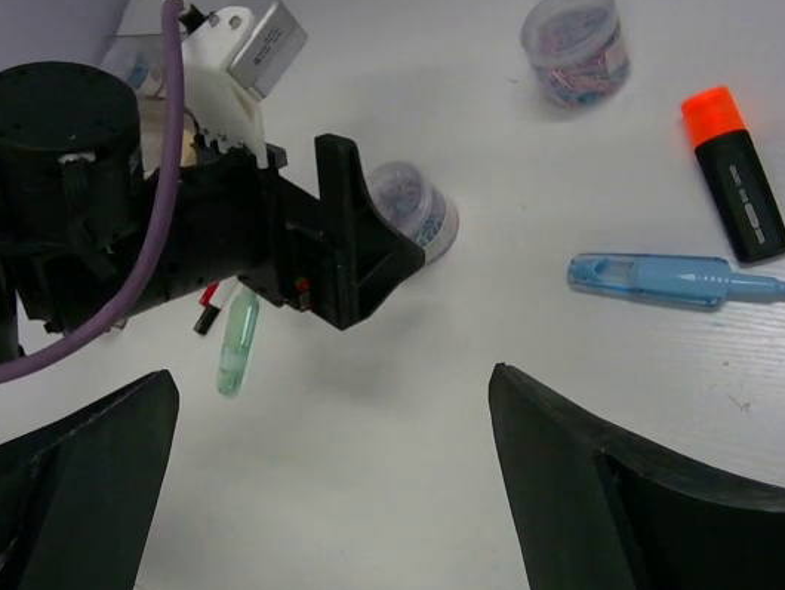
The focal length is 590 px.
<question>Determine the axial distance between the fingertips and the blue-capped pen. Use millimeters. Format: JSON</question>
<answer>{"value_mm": 125}</answer>
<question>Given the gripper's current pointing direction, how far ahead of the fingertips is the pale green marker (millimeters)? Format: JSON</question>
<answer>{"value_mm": 236}</answer>
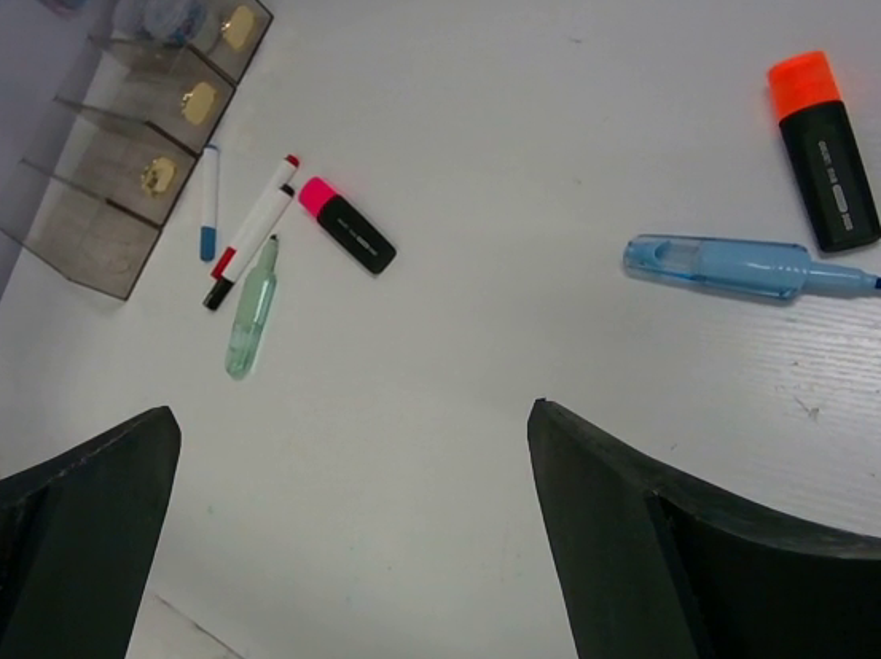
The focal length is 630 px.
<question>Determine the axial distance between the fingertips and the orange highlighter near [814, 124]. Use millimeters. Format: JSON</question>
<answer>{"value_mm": 188}</answer>
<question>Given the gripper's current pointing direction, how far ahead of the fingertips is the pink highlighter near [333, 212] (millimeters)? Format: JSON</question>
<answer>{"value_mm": 286}</answer>
